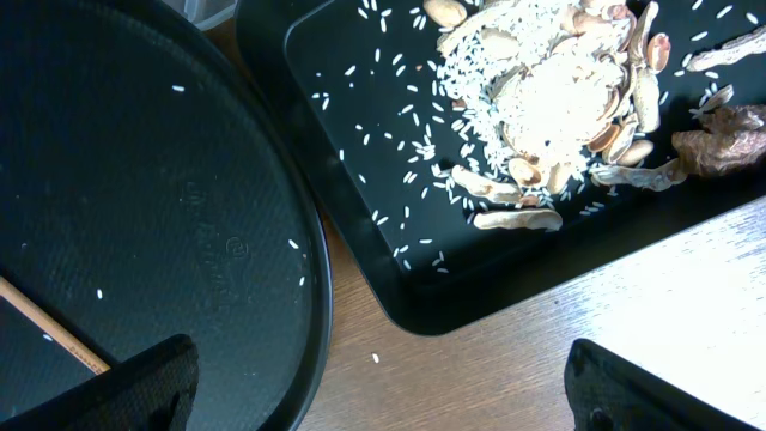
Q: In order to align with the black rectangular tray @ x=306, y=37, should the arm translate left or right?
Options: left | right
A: left
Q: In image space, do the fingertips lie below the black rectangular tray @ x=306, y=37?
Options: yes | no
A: yes
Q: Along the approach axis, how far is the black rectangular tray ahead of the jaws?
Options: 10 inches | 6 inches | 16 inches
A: 6 inches
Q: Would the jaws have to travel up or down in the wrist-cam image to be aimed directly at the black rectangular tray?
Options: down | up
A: up
